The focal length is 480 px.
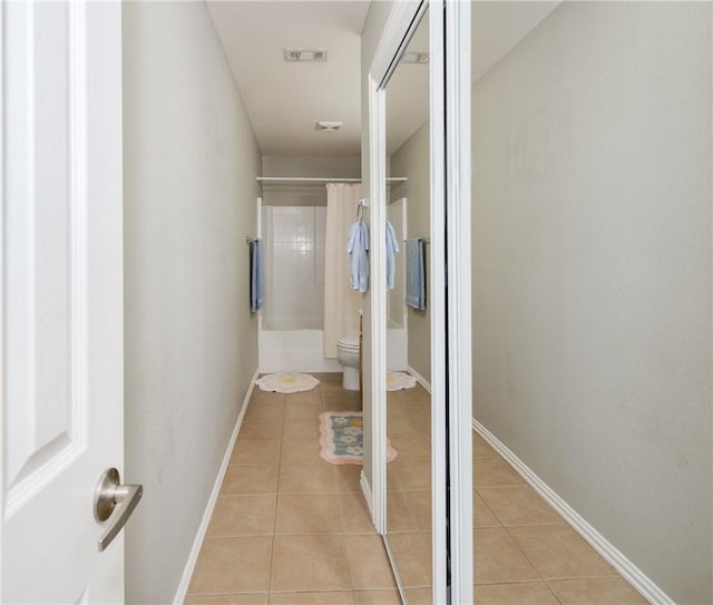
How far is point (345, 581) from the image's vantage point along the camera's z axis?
5.93 ft

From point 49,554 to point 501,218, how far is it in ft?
2.79

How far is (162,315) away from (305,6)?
1754mm

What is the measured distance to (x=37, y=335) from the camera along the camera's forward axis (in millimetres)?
520

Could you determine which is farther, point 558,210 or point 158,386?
point 158,386

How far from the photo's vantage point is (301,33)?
2.66 metres

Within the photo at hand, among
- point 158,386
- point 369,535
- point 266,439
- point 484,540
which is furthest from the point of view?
point 266,439

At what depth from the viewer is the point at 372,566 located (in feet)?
6.22

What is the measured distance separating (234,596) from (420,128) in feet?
5.68

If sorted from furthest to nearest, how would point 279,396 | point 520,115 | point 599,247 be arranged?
1. point 279,396
2. point 520,115
3. point 599,247

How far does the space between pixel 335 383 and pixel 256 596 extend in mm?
3100

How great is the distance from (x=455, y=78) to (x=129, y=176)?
840 mm

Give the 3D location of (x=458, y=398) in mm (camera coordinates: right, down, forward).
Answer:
(241, 226, 1135)

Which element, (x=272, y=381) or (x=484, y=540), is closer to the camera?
(x=484, y=540)

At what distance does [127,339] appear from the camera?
120cm

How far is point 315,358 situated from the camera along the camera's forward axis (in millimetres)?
5348

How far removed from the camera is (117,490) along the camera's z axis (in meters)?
0.69

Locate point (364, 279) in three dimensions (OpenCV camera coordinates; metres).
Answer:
(0.04, -0.12, 2.46)

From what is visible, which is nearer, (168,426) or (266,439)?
(168,426)

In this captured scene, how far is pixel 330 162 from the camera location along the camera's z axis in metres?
5.74

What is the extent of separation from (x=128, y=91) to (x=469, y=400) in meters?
1.14

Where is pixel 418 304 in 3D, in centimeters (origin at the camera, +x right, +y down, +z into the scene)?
(20, 1, 153)

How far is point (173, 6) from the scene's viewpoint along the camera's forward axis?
169 cm
